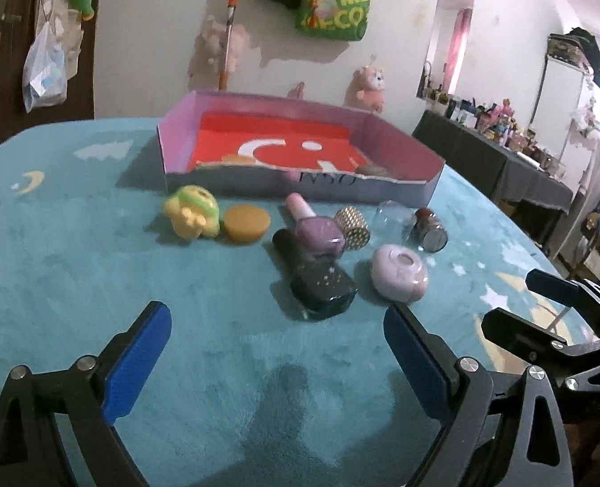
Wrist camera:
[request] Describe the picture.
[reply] Black gripper jaws reach over a table where nail polish bottles and other small items sit in front of a shallow open box, with a cluttered room behind.
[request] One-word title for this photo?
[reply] Trinkets
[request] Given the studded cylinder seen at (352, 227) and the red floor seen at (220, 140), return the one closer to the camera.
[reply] Of the studded cylinder seen at (352, 227) and the red floor seen at (220, 140), the shallower in depth is the studded cylinder.
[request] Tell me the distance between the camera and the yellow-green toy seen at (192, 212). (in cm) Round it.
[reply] The depth of the yellow-green toy seen at (192, 212) is 19 cm.
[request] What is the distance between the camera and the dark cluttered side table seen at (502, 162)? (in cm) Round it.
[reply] The dark cluttered side table seen at (502, 162) has a depth from the camera of 93 cm.
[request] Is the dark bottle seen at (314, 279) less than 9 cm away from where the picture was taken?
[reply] no
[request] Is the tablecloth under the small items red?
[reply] No, the tablecloth is blue, with moon and star shapes on it.
